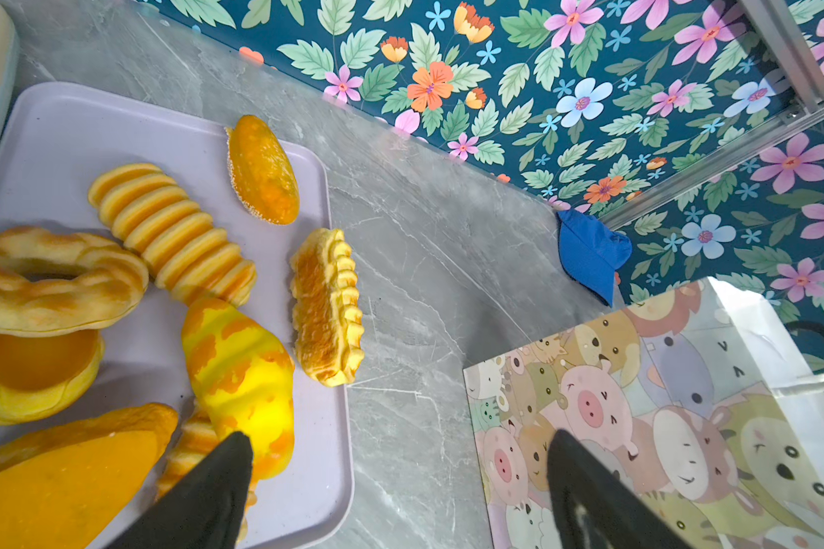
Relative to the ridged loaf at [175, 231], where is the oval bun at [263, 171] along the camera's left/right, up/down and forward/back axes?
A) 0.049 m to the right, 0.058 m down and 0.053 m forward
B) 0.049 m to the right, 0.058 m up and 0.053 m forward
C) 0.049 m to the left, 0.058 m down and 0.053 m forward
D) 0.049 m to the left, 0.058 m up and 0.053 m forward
B)

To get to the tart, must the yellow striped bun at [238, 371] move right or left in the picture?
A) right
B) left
B)

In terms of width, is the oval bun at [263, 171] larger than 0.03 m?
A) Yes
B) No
A)

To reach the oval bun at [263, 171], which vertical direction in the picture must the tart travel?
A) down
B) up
B)

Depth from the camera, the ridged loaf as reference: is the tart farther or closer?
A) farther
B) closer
B)

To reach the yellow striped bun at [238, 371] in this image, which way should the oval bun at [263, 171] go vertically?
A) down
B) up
A)

